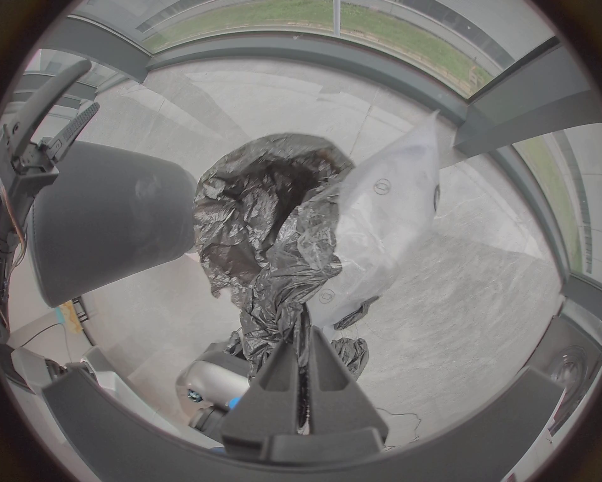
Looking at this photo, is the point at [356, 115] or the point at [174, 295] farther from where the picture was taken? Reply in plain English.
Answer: The point at [174, 295] is further.
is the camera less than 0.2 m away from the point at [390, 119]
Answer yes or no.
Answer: no
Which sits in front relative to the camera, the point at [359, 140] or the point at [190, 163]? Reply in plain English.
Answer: Should be the point at [359, 140].
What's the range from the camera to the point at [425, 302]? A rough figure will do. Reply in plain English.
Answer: 0.41 m, roughly.
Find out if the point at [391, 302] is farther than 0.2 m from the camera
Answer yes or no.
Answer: yes
